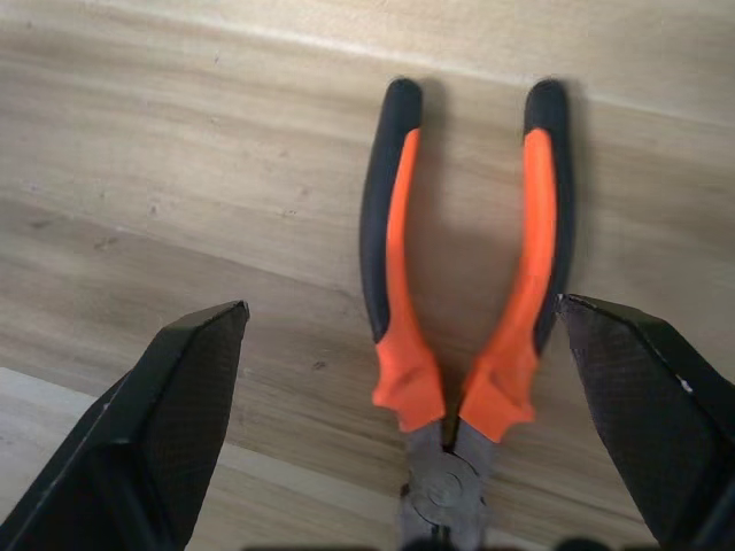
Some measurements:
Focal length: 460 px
If I'm looking through this camera, how far away is the surface at 440,144? Answer in a sentence.
=> The surface at 440,144 lies at roughly 140 millimeters from the camera.
What's the depth to the surface at 226,386? Answer in a sentence.
=> From the look of it, the surface at 226,386 is 87 millimeters from the camera.
Camera distance of the surface at 202,447? Answer in a sentence.
=> From the viewpoint of this photo, the surface at 202,447 is 75 millimeters away.
What's the range from the camera to the surface at 222,243? Answer in a sentence.
=> The photo places the surface at 222,243 at a depth of 154 millimeters.
Could you check if the surface at 182,369 is closer to the camera than 47 millimeters? Reply YES or NO.
=> NO.
Checking: how far is the surface at 496,44 from my camera right now? Answer in a sentence.
=> From the look of it, the surface at 496,44 is 138 millimeters from the camera.
Report the depth value at the surface at 424,192. Answer in a sentence.
=> Measured from the camera, the surface at 424,192 is 140 millimeters away.
I'm wondering how far the surface at 226,386 is from the surface at 440,144. Answer in a sentence.
=> A straight line from the surface at 440,144 to the surface at 226,386 would be 96 millimeters long.
